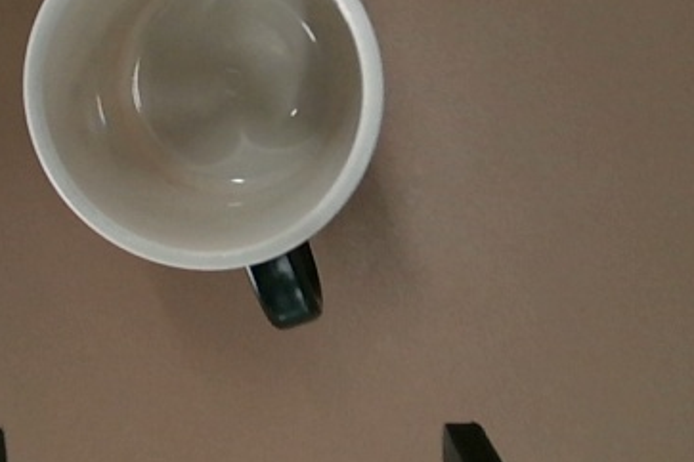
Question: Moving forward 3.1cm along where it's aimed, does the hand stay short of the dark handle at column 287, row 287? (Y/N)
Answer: Y

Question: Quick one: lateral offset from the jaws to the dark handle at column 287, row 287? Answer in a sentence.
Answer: The TCP must translate sideways to align with the dark handle at column 287, row 287, by 1.5cm to the right.

